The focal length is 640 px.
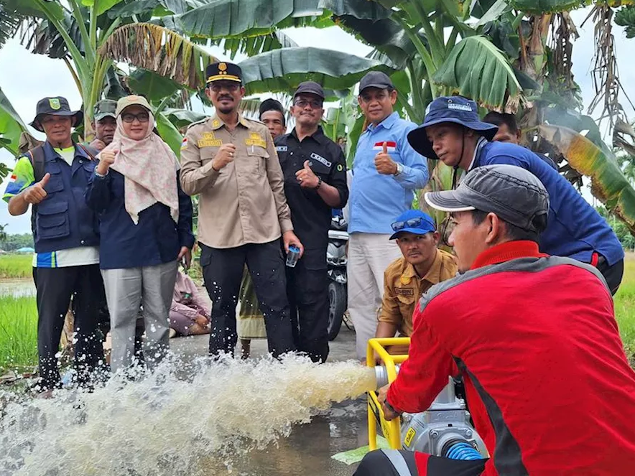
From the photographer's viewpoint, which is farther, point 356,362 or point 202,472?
point 356,362

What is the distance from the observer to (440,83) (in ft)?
19.8

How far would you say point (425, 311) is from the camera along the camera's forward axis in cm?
167

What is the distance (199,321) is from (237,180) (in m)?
3.30

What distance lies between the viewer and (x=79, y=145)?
4.28 m

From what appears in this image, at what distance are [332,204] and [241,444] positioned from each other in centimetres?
169

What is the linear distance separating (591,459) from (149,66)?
6.11 m

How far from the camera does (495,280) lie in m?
1.54

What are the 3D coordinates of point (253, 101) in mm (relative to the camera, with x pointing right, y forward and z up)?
(-1031, 10215, 2185)

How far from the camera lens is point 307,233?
4.29 m

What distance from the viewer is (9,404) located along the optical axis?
13.2 ft

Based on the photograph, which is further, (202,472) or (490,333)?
(202,472)

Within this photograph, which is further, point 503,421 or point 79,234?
point 79,234

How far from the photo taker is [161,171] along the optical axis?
4114 millimetres

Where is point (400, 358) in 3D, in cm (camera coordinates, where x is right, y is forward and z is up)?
(32, 247, -47)

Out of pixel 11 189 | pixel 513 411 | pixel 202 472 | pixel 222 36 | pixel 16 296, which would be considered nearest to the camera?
pixel 513 411

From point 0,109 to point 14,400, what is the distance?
12.8 feet

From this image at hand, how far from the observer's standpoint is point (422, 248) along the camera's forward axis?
3590 millimetres

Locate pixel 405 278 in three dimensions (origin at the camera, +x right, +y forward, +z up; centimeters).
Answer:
(50, 363, -23)

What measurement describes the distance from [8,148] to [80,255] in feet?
12.9

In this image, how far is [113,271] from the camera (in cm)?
396

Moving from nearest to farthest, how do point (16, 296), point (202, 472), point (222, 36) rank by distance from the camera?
point (202, 472), point (222, 36), point (16, 296)

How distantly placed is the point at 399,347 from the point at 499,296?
1983mm
